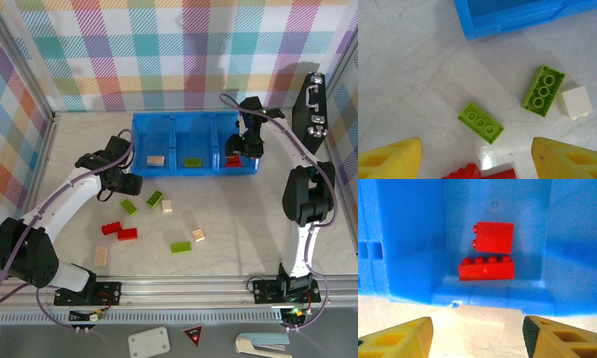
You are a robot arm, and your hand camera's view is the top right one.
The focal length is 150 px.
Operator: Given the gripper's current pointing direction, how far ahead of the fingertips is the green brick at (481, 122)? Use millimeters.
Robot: Approximately 102 millimeters.
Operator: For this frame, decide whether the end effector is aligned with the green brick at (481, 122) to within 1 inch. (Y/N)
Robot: N
